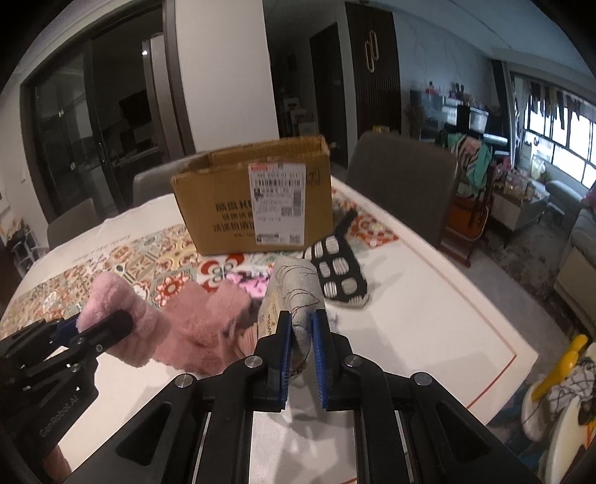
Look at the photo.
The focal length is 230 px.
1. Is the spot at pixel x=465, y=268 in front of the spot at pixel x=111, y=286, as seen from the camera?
No.
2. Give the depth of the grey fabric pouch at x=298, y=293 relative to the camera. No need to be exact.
137 millimeters.
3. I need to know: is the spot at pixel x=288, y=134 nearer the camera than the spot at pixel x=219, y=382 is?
No.
